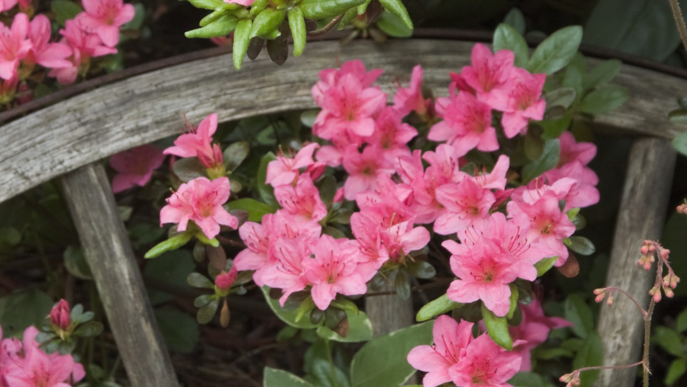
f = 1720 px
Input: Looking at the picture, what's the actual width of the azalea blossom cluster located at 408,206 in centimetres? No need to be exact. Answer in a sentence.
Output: To fit around the azalea blossom cluster located at 408,206, the fingers should spread 24 centimeters.
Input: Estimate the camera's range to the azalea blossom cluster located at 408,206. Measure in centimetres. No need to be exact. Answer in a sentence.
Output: From where the picture was taken, the azalea blossom cluster located at 408,206 is about 105 centimeters away.
